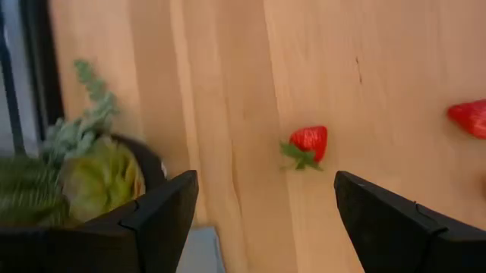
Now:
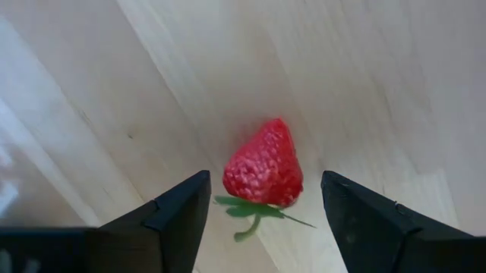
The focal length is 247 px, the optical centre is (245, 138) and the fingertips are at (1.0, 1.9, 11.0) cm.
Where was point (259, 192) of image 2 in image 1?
[309, 145]
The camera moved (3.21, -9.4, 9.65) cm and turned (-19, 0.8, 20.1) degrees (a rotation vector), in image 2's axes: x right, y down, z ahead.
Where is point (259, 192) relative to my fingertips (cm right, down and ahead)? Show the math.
In image 1: (309, 145)
Lens distortion: small
With the camera's turn undone = (309, 145) rotated by (19, -0.8, -20.1) degrees = (293, 39)
Disparity in y = 39 - 192 = -153 px
Pixels from centre = 39 - 138 = -99 px
Depth = (focal length × move down - pixels from centre × move ahead) / disparity = (247 × (-9.4) - (-99) × 9.65) / (-153) = (-2321.8 - (-955.35)) / (-153) = -1366.45 / (-153) = 8.9 cm
Right of the camera = (x - centre x) × depth / focal length = (259 - 245) × 8.9 / 247 = 0.5 cm
Down from the camera = (y - centre y) × depth / focal length = (192 - 138) × 8.9 / 247 = 1.9 cm
From the fingertips = (right, down, depth) - fingertips = (0.5, 1.9, 8.9) - (1.0, 1.9, 11.0) = (-0.5, 0.0, -2.1) cm
Would the fingertips close on that exact spot? yes
